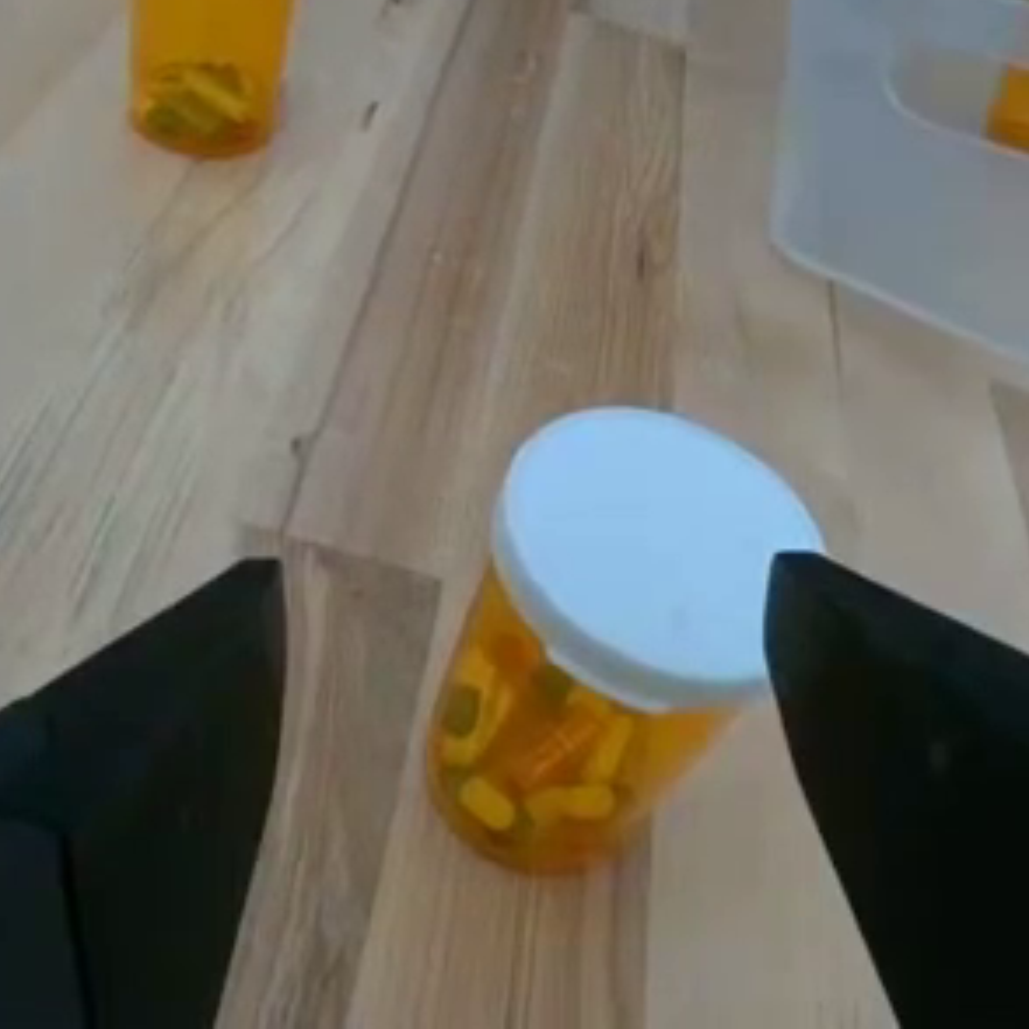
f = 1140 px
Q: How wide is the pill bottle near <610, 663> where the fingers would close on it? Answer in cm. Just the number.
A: 3.9
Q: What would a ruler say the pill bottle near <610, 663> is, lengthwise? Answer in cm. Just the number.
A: 7.7
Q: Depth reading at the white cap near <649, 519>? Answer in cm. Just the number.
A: 15.5
